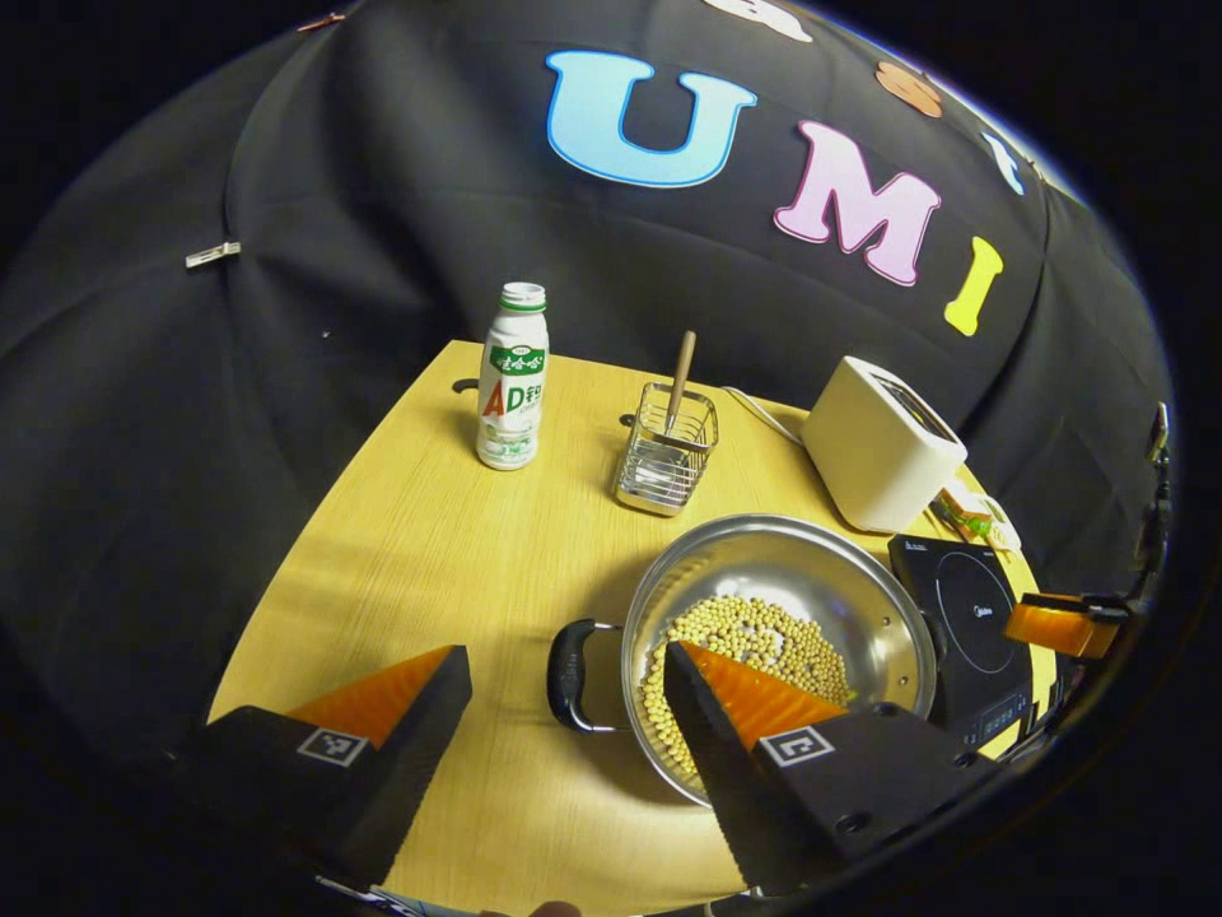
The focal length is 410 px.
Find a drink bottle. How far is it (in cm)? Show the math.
Pixel: (511, 382)
Edges: (479, 372), (545, 380)
Size in the image = sqrt((545 - 479)^2 + (380 - 372)^2) = 66 px
True size ≈ 5.8 cm
Distance from the camera = focal length * true size / size in the image = 410 * 5.8 / 66 = 36.0 cm
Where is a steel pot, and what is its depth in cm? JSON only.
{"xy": [835, 567], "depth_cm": 29.1}
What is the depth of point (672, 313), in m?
0.597
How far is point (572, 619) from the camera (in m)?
0.282
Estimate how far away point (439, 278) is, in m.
0.540
